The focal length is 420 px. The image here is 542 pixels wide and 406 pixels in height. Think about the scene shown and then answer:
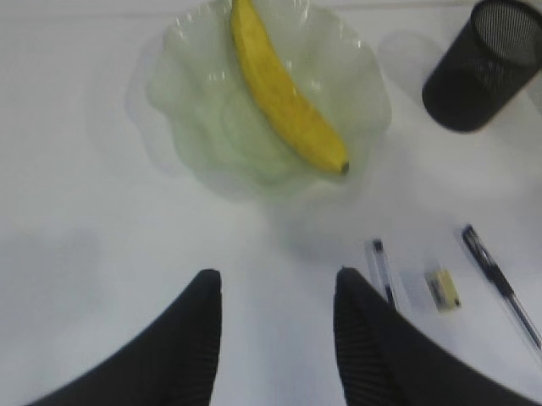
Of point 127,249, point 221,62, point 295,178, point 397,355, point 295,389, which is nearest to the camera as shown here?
point 397,355

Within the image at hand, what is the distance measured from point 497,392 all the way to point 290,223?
1.052 feet

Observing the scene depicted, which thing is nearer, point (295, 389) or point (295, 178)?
point (295, 389)

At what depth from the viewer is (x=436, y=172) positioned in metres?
0.428

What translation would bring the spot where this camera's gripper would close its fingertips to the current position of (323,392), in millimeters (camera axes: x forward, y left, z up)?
(207, -39, -127)

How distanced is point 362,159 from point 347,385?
288 millimetres

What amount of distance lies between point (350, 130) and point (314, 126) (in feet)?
0.153

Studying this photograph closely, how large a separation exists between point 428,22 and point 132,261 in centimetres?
44.1

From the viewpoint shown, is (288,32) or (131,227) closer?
(131,227)

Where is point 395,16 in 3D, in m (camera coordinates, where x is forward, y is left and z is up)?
(0.514, -0.152, 0.212)

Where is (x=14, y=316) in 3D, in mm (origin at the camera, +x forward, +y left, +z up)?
(322, 196, -98)

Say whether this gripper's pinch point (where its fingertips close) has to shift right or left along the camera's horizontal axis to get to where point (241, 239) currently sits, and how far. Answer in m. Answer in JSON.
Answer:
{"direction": "left", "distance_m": 0.028}

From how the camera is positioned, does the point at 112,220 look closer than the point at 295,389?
No

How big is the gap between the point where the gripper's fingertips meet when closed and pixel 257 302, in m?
0.239

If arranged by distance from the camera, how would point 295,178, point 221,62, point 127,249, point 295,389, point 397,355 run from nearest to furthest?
point 397,355 → point 295,389 → point 127,249 → point 295,178 → point 221,62

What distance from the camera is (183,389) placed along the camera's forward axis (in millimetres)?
76

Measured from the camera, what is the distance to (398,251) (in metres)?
0.387

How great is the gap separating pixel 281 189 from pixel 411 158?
143 millimetres

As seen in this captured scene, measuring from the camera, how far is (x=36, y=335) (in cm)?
31.9

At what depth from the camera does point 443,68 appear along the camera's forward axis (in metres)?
0.431

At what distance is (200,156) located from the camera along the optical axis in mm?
399

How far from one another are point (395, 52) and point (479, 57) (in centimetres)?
12.4

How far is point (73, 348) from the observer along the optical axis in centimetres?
31.8

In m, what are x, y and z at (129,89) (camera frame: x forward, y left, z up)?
(0.420, 0.141, 0.101)

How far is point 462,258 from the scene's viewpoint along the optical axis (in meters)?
0.392

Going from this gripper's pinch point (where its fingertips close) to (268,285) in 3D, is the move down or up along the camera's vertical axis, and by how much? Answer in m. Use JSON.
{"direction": "down", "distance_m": 0.051}

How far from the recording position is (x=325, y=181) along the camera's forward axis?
407mm
